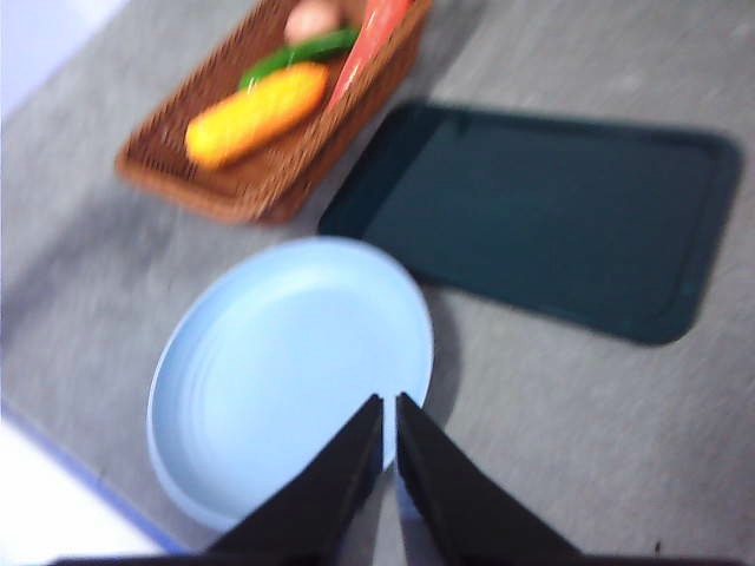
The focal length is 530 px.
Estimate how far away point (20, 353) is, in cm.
46.9
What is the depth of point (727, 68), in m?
0.373
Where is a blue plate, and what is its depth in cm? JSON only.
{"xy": [289, 367], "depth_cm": 36.9}
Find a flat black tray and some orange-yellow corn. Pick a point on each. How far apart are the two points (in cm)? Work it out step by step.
Flat black tray: pixel (555, 211), depth ≈ 35.5 cm
Orange-yellow corn: pixel (256, 113), depth ≈ 45.0 cm
Offset across the image ≈ 24.2 cm
Depth offset = 45.0 − 35.5 = 9.5 cm
Total distance = √(offset across the image² + depth offset²) = √(24.2² + 9.5²) = 26.0 cm
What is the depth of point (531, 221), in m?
0.358
